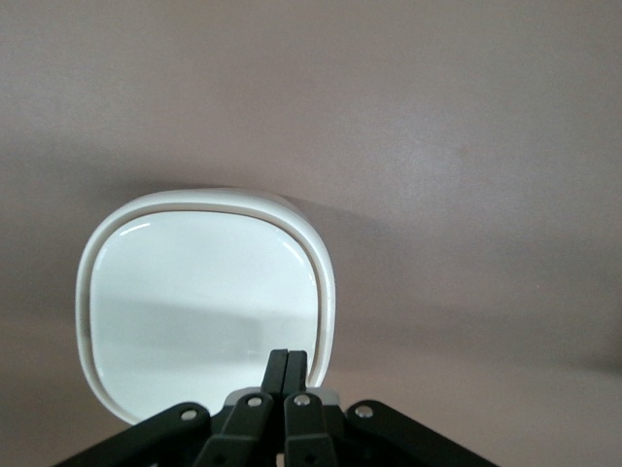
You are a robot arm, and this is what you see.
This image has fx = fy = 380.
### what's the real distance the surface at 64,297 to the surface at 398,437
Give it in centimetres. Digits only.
32.7

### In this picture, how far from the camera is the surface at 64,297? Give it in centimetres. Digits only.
31.8

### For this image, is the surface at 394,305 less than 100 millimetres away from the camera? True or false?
false

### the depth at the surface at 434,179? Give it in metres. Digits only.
0.314

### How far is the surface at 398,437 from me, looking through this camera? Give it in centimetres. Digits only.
9.1

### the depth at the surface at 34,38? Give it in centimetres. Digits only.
27.7

